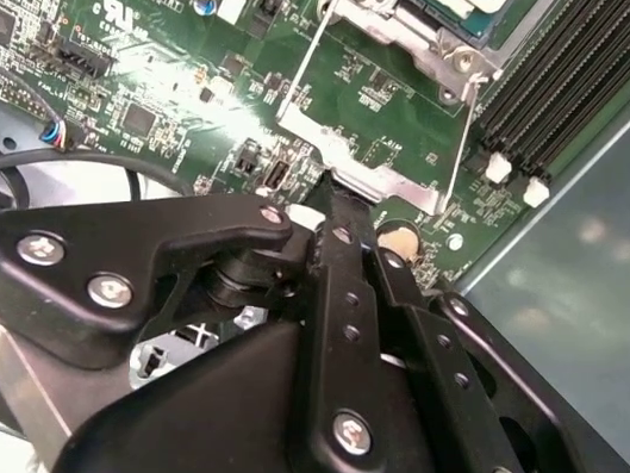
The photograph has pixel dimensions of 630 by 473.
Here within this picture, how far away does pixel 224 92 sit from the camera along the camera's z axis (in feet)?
0.604

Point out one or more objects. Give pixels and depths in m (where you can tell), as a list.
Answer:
- cpu cover (395, 23): 0.167 m
- lever wire (378, 186)

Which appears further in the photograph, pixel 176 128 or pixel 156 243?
pixel 176 128

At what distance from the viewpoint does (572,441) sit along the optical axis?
3.54 inches

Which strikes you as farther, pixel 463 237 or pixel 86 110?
pixel 463 237

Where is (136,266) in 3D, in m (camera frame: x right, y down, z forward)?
(-0.029, 0.005, 0.076)

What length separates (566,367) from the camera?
24.8cm

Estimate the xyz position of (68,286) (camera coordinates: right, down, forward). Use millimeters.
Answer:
(-34, 7, 65)

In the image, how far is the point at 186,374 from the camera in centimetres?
6.8

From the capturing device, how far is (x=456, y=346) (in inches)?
3.82

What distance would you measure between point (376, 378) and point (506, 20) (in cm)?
14.9

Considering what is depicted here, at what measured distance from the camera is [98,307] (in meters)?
0.065

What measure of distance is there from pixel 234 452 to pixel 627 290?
8.66 inches

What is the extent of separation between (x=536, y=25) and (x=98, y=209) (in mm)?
164

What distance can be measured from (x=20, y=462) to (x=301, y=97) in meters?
0.175

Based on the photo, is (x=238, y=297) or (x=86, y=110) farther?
(x=86, y=110)

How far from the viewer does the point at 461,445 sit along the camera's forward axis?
0.071m

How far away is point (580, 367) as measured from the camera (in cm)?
24.8
